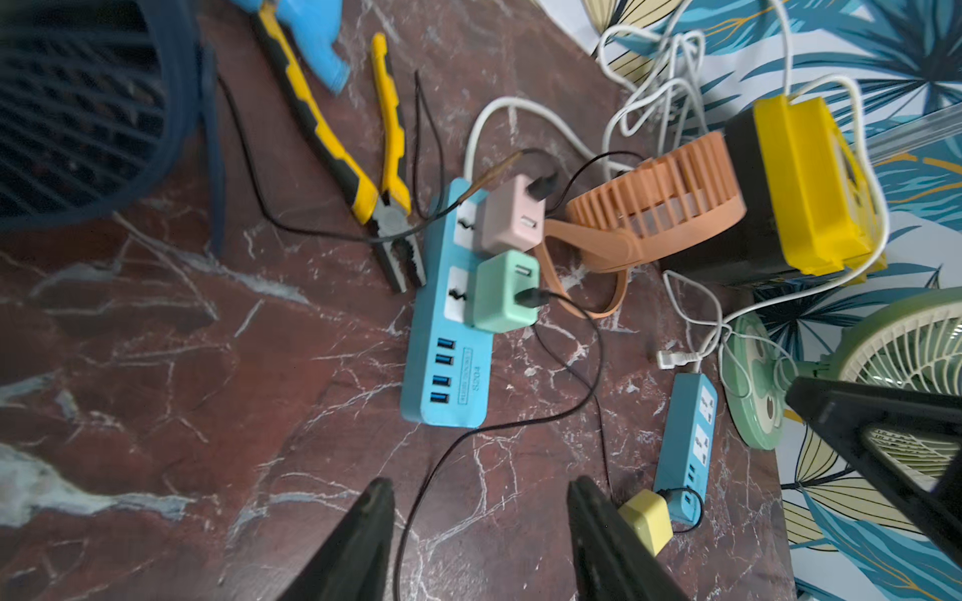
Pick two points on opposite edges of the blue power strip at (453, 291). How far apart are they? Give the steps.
Actual size ≈ 14.0 cm
Edges: (441, 425), (462, 203)
Apparent size = √((462 - 441)² + (425 - 203)²) = 223 px
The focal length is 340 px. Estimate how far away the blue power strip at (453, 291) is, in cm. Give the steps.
Depth = focal length × actual size / apparent size = 340 × 14.0 / 223 = 21.3 cm
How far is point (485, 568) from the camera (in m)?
0.238
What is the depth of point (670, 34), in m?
0.452
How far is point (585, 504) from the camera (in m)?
0.082
